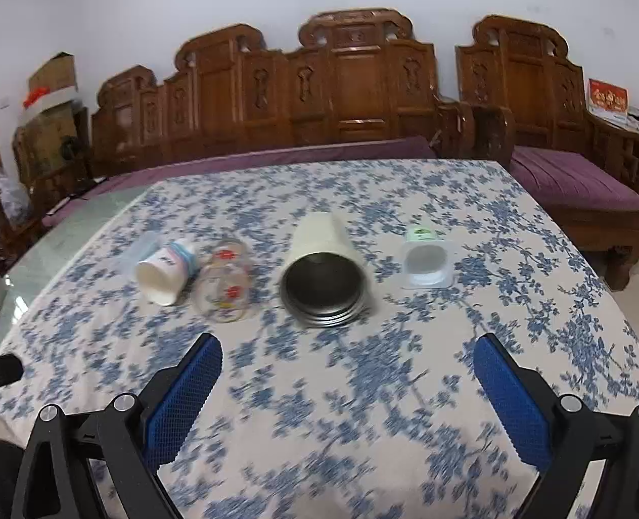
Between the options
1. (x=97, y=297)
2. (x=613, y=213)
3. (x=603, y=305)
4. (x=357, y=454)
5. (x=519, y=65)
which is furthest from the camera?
(x=519, y=65)

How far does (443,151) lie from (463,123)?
0.290m

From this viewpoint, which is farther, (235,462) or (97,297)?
(97,297)

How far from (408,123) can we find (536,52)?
772 millimetres

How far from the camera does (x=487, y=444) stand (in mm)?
191

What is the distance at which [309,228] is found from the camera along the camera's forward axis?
1.172 ft

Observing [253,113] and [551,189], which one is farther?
[253,113]

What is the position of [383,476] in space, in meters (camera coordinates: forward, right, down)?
(0.190, 0.044, 0.165)

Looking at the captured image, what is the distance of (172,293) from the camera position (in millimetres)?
377

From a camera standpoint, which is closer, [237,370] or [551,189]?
[237,370]

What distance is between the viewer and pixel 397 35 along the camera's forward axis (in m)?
1.104

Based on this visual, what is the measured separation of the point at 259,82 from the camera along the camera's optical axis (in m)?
1.309

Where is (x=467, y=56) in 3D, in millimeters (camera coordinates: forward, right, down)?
(1065, 649, -920)

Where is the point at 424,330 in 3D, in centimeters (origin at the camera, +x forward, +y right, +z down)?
(30.3, 10.7, 7.5)

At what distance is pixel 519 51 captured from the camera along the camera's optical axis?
97.1cm

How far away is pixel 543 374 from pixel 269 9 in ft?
5.521

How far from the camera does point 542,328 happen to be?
0.887 feet

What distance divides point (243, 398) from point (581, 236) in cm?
107.9

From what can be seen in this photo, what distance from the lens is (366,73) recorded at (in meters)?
1.202

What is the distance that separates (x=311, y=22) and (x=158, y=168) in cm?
110.2

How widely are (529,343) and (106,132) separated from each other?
2281mm

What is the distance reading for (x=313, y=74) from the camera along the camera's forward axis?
1250 millimetres

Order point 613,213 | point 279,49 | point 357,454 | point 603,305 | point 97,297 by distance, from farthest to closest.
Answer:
point 279,49
point 613,213
point 97,297
point 603,305
point 357,454
